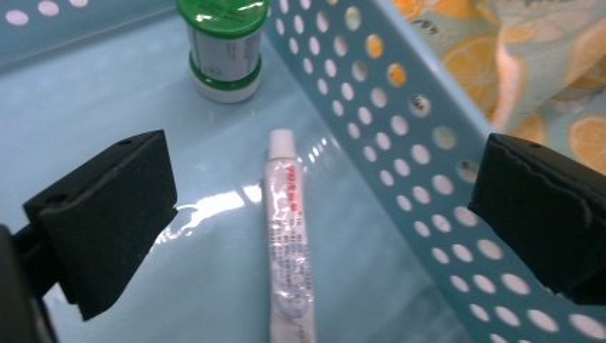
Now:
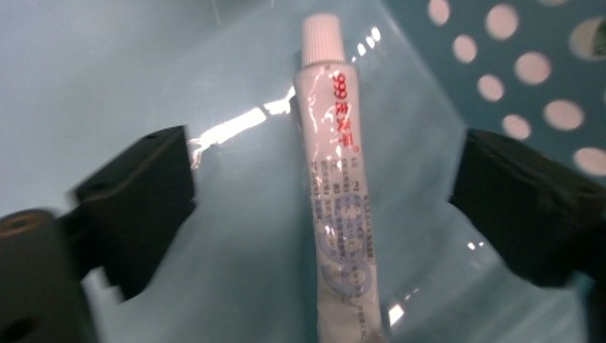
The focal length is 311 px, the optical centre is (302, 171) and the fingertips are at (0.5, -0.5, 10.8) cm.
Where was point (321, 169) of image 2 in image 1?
[276, 225]
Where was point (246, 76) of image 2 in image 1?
[230, 165]
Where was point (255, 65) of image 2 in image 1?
[236, 158]
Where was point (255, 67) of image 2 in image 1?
[236, 159]
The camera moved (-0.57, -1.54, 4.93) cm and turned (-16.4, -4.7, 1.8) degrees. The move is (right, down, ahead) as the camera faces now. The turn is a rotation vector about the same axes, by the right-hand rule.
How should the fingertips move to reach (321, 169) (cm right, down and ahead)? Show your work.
Same point in image 1: (276, 225)
Lens distortion: small
Without the rotation = (276, 225) rotated by (16.4, 4.7, -1.8) degrees = (302, 136)
Shift in y = 136 - 169 = -33 px
Pixels from centre = 136 - 171 = -35 px
Depth = (focal length × move down - pixels from centre × move ahead) / shift = (311 × (-1.54) - (-35) × 4.93) / (-33) = (-478.94 - (-172.55)) / (-33) = -306.39 / (-33) = 9.3 cm
Right of the camera = (x - centre x) × depth / focal length = (321 - 302) × 9.3 / 311 = 0.6 cm
Down from the camera = (y - centre y) × depth / focal length = (169 - 171) × 9.3 / 311 = -0.1 cm
Offset = (right, down, depth) - fingertips = (0.6, -0.1, 9.3) - (0.5, -0.5, 10.8) = (0.1, 0.4, -1.5) cm
Would closing now pinch that exact spot? yes
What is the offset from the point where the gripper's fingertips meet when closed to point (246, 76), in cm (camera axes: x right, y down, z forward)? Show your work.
Same point in image 1: (230, 165)
Lens distortion: small
Without the rotation = (230, 165) rotated by (16.4, 4.7, -1.8) degrees = (252, 76)
Shift in x = 252 - 246 = 6 px, too small to triangulate
Depth by eye ≈ 11.4 cm
Right of the camera = (x - centre x) × depth / focal length = (246 - 302) × 11.4 / 311 = -2.1 cm
Down from the camera = (y - centre y) × depth / focal length = (76 - 171) × 11.4 / 311 = -3.5 cm
Offset = (right, down, depth) - fingertips = (-2.1, -3.5, 11.4) - (0.5, -0.5, 10.8) = (-2.6, -3.0, 0.6) cm
Would closing now pinch that exact spot? no
